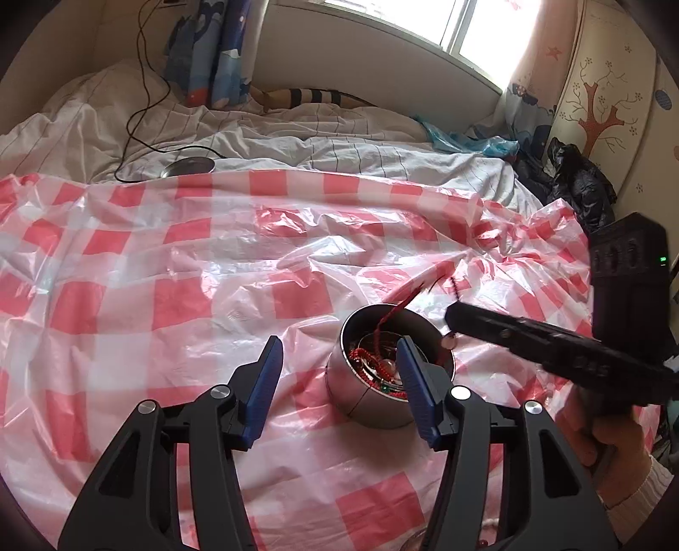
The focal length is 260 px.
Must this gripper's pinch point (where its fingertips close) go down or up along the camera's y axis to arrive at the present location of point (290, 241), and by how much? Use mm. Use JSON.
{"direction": "up", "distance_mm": 75}

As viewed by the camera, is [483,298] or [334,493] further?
[483,298]

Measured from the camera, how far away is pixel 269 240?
0.286m

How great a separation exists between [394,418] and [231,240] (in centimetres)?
23.6

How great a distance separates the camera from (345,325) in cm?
19.7

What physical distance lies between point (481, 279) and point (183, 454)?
424 millimetres

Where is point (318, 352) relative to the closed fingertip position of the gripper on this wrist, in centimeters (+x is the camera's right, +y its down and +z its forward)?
(-1.7, 3.0, 8.8)

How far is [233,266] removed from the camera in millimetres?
247

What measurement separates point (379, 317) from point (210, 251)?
0.182 metres

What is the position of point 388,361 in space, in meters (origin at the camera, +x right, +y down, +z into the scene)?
(0.044, 0.074, 0.217)

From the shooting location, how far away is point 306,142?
1.808 feet

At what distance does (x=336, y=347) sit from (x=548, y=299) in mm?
403

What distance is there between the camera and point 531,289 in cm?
35.0

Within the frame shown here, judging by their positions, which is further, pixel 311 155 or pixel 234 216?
pixel 311 155

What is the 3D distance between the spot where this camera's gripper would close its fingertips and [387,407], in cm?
7.3

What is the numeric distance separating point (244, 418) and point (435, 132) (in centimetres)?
102.5

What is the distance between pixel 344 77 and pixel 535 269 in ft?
2.816

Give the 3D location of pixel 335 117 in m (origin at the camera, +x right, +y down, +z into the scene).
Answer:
(-0.008, -0.450, 0.641)

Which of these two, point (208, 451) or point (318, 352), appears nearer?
point (208, 451)

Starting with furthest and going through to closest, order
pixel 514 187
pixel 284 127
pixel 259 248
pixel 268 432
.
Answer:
pixel 514 187, pixel 284 127, pixel 259 248, pixel 268 432

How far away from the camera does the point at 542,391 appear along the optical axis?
229 millimetres

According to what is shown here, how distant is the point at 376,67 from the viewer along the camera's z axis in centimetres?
73.8

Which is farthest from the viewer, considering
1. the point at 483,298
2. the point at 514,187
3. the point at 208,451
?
the point at 514,187

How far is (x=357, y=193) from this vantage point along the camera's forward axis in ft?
1.320

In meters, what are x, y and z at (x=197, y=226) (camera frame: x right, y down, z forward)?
(-0.165, -0.059, 0.273)

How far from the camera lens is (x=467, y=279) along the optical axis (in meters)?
0.361

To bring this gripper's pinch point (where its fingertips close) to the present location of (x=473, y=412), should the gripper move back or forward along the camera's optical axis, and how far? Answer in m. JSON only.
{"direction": "back", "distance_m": 0.066}
